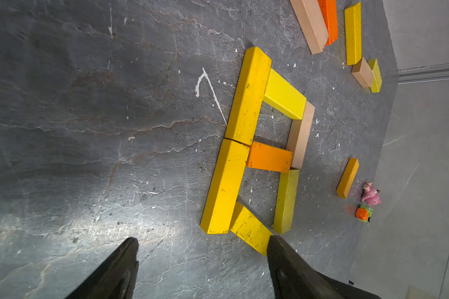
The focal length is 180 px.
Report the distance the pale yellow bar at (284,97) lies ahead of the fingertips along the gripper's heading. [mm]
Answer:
Roughly 154mm.
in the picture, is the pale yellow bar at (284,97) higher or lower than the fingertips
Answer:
In the picture, the pale yellow bar at (284,97) appears higher than the fingertips.
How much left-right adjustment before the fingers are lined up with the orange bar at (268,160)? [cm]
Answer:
7.9cm to the right, approximately.
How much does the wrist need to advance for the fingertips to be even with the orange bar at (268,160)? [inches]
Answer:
About 4.8in along the axis.
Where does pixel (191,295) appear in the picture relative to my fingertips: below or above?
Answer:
In the picture, pixel (191,295) is below the fingertips.
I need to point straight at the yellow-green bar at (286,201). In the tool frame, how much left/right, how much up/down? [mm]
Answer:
Move the gripper 118mm to the right and 85mm down.
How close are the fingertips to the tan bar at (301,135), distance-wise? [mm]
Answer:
Looks like 217mm.
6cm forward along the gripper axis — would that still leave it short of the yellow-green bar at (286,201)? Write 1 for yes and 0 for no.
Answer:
1
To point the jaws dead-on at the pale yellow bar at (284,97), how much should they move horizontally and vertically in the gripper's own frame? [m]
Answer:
Aligning the claw with the pale yellow bar at (284,97) in the gripper's frame takes 0.099m to the right and 0.045m up.
